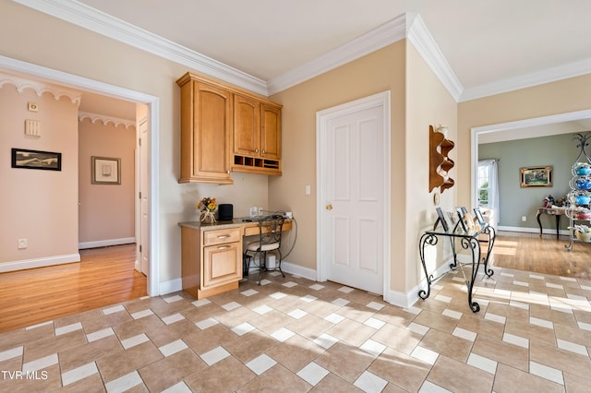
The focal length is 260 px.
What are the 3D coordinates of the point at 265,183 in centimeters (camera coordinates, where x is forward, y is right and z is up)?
(422, -49, 22)

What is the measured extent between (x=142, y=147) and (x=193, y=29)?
5.78ft

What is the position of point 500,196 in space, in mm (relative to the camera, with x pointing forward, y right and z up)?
(8117, 6422, 14)

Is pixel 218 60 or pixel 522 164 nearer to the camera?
pixel 218 60

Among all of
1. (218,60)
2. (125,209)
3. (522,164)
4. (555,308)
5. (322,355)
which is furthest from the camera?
(522,164)

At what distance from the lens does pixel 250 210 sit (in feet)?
12.9

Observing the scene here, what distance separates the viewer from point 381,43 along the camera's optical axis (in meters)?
2.83

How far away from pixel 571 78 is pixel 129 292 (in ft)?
21.0

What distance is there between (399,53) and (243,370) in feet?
10.4

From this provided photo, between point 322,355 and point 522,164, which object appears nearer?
point 322,355

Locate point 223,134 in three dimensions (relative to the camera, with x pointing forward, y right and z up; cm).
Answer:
(329, -92, 79)

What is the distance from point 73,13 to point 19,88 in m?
2.63

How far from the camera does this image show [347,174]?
10.7 feet

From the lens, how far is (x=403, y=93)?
2689 millimetres

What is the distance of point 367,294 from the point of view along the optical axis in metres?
2.98

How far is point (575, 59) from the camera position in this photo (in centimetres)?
339

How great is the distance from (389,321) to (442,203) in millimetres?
2274

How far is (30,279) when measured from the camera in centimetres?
354

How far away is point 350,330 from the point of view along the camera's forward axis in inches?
87.1

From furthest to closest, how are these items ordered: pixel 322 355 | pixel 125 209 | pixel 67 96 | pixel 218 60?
pixel 125 209 > pixel 67 96 > pixel 218 60 > pixel 322 355

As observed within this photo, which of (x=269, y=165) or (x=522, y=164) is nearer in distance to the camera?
(x=269, y=165)

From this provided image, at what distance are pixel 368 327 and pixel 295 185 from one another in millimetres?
2133

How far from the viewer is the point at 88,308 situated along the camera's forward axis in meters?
2.64
